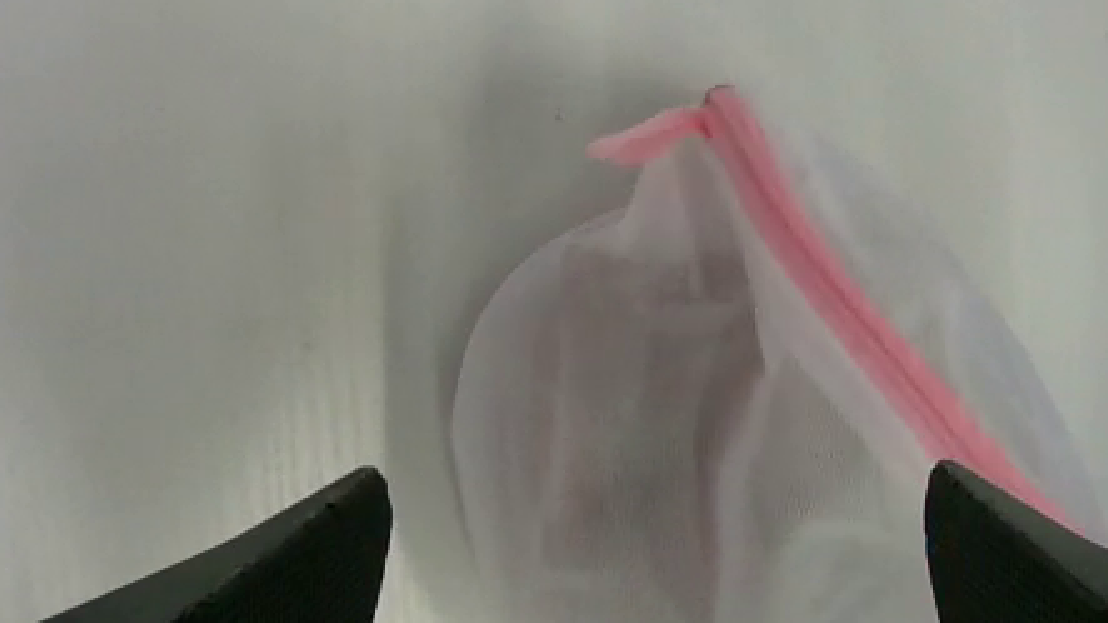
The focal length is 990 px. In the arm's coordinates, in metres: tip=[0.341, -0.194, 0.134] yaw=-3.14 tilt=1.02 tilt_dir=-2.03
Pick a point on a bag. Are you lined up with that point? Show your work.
Bag: at (714, 394)
Spot straight below the gripper: (357, 430)
Gap right in the image ~ 0.103 m
Gap up in the image ~ 0.007 m
Image right, in the arm's axes = (cos(yaw), sin(yaw)) = (cos(-3.14), sin(-3.14)) = (-1.000, -0.002)
Image up, in the arm's axes = (-sin(yaw), cos(yaw)) = (0.002, -1.000)
Move = gap right * image right + gap up * image up = 0.103 * (-1.000, -0.002) + 0.007 * (0.002, -1.000) = (-0.103, -0.007) m
Target = tip + move = (0.341, -0.194) + (-0.103, -0.007) = (0.238, -0.201) m
Length of the move = sqrt((-0.103)**2 + (-0.007)**2) = 0.103 m
Lined up (within 0.02 m)? 0.103 >= 0.02, so no
